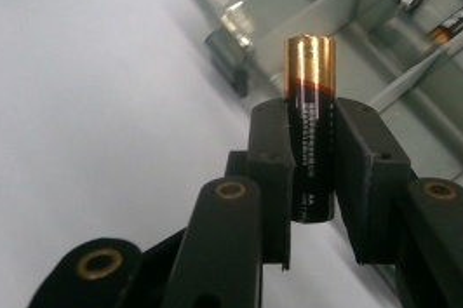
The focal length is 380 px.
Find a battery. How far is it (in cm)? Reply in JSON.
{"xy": [310, 129], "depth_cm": 9.1}
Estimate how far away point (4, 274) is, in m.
0.176
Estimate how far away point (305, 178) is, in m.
0.091
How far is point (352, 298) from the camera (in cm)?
16.6
